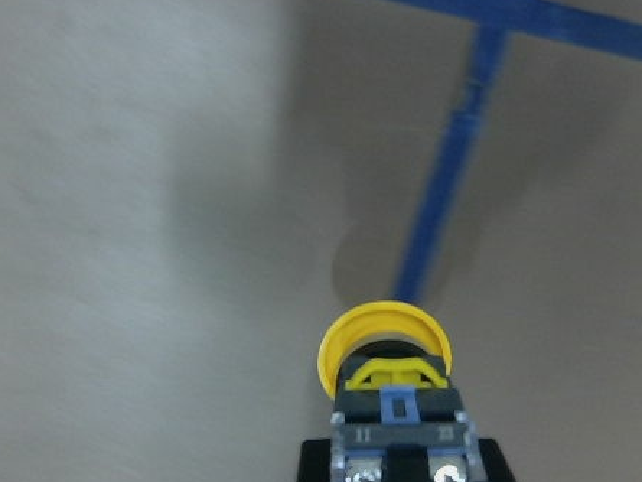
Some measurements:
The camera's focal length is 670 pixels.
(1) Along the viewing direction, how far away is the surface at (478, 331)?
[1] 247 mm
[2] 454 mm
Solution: [1]
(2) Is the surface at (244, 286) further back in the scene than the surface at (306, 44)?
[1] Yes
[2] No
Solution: [1]
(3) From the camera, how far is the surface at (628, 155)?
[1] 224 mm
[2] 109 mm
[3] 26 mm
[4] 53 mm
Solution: [1]
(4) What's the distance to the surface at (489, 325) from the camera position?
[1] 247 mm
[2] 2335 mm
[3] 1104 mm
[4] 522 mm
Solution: [1]
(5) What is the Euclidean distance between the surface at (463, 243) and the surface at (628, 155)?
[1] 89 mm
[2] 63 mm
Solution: [2]
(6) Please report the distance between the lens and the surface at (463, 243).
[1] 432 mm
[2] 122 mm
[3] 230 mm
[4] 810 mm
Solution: [3]
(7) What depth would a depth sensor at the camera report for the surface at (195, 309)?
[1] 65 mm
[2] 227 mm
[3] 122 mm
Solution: [2]
